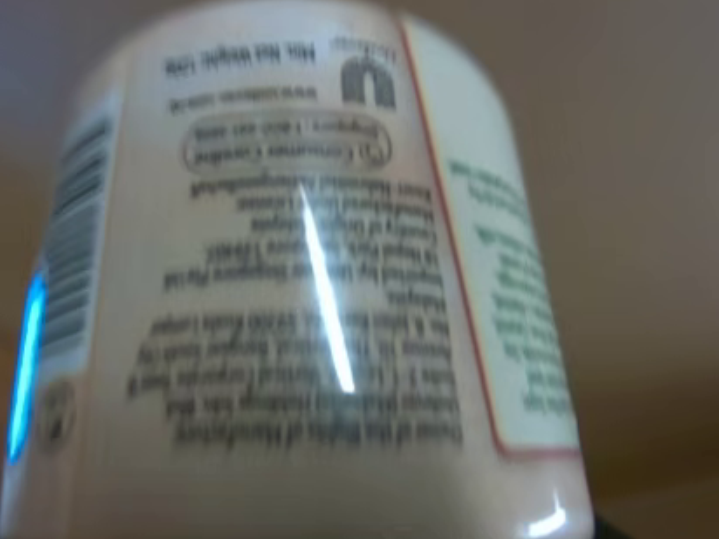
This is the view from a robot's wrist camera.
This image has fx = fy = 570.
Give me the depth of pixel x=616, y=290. Looks like 377 mm.
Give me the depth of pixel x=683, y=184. Looks like 311 mm.
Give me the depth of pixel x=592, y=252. Looks like 347 mm.
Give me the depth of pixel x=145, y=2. Looks like 204 mm.
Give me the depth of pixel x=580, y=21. Looks like 234 mm.
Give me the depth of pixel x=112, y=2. Looks like 202 mm.
